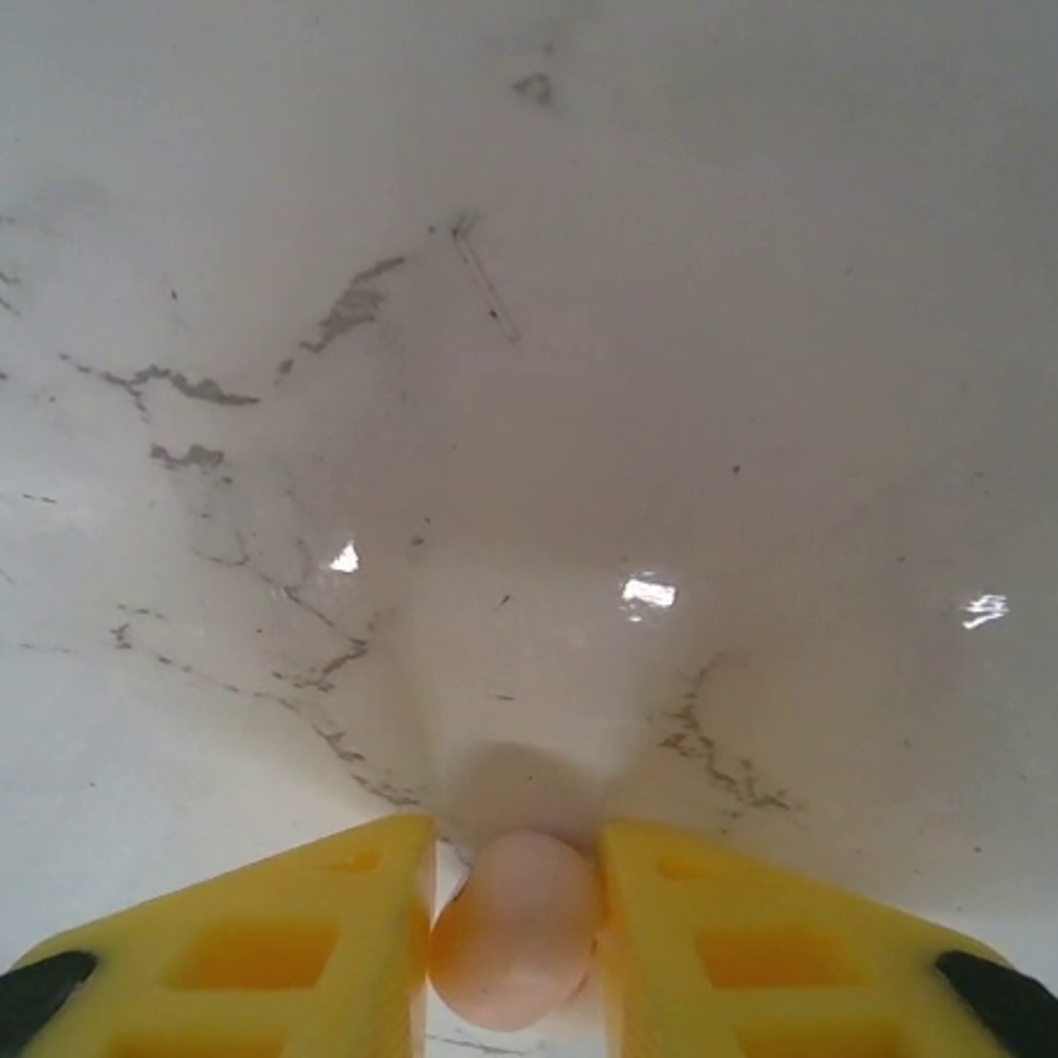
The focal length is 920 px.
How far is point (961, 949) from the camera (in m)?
0.064
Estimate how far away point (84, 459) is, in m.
0.080
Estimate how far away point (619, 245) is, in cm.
6.1
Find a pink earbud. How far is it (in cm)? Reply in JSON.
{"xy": [515, 926], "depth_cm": 8.5}
